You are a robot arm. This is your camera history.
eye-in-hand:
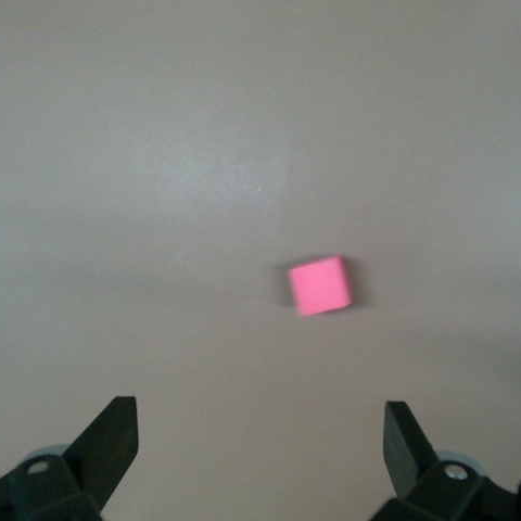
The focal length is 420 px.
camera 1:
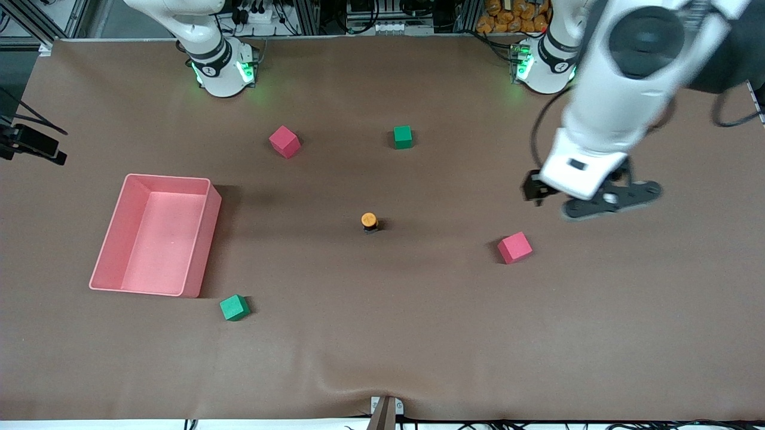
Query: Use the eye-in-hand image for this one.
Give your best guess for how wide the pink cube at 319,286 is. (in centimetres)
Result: approximately 6.8 cm
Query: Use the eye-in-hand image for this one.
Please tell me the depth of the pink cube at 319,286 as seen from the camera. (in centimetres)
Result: approximately 50.3 cm
